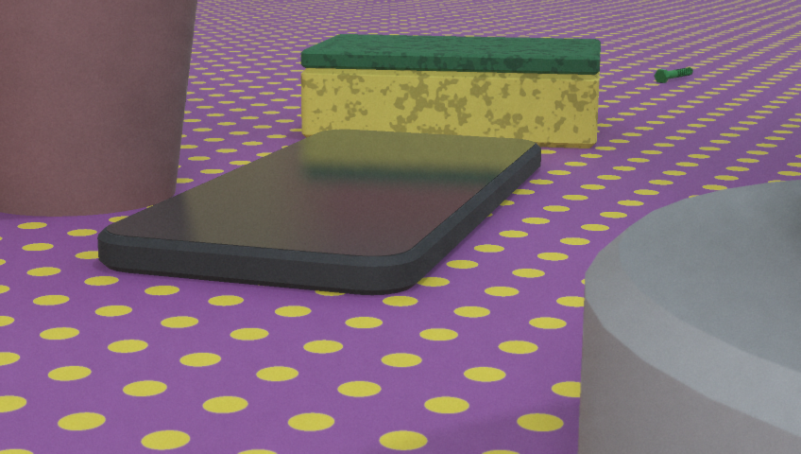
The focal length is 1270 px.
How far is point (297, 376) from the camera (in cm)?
21.4
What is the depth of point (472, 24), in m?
0.92
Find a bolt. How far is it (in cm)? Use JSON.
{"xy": [667, 76], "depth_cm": 59.5}
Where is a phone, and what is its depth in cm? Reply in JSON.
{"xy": [327, 213], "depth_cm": 29.6}
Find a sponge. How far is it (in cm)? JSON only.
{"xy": [454, 86], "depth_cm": 42.7}
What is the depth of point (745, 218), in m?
0.18
